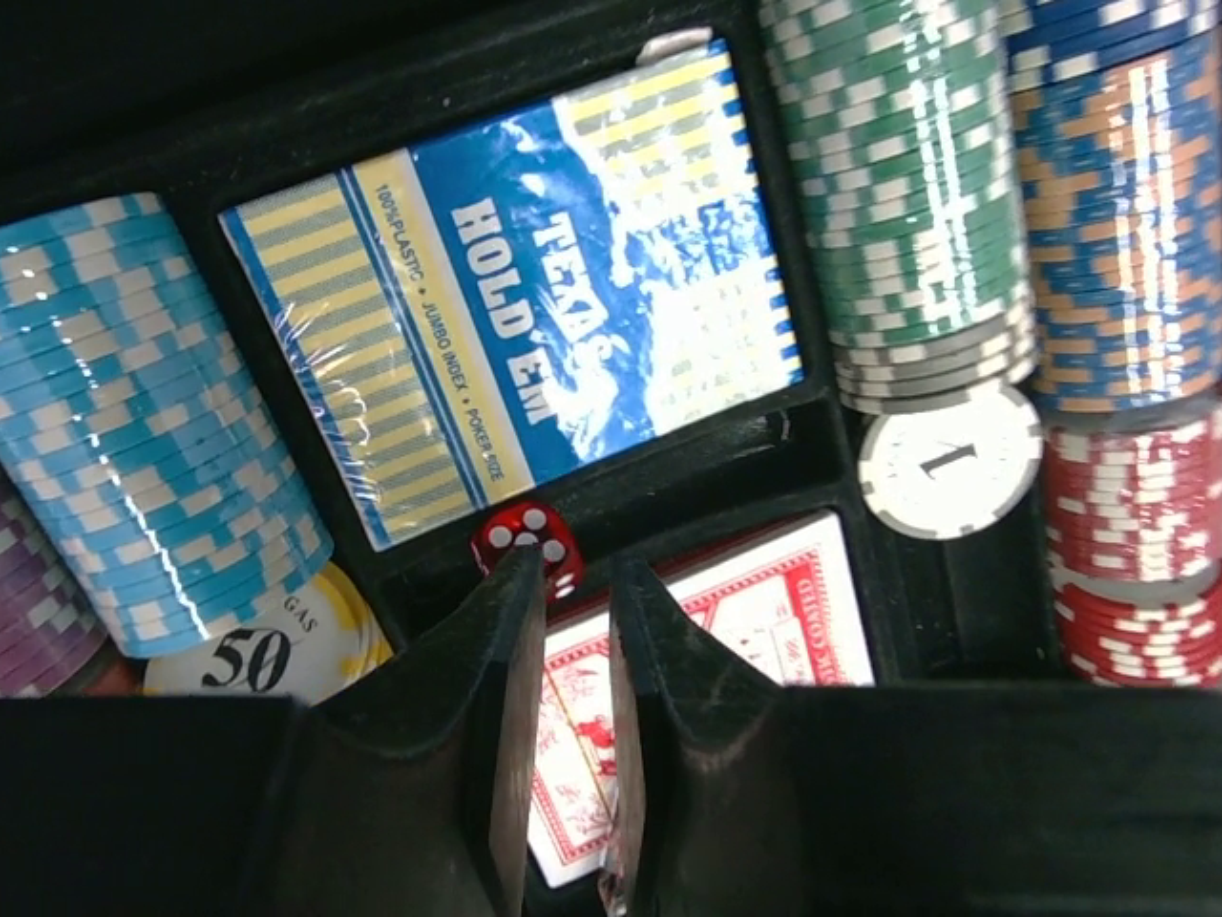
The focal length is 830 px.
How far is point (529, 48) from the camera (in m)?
0.134
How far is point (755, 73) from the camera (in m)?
0.146
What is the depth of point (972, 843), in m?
0.031
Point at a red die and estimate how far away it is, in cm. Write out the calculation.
Pixel: (527, 524)
Edge pixels: (481, 527), (584, 564)
Size in pixels = √((584 − 481)² + (564 − 527)²) = 109 px
Actual size ≈ 2.1 cm
Depth = focal length × actual size ÷ size in pixels = 830 × 2.1 ÷ 109 = 16.0 cm
